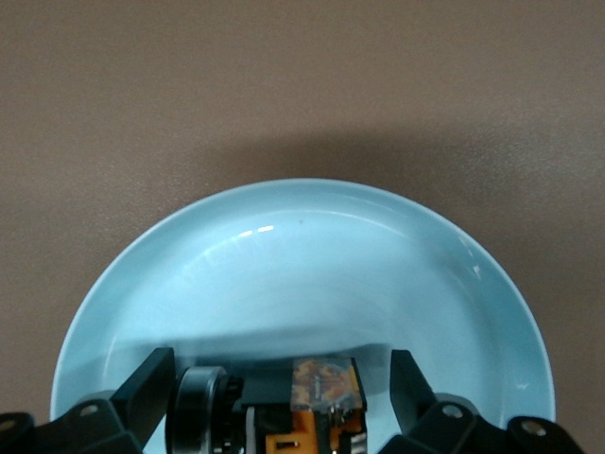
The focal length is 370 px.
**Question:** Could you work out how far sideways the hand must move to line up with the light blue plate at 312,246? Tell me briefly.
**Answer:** Close to 0.013 m right.

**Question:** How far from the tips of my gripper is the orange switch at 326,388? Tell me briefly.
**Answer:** approx 0.042 m

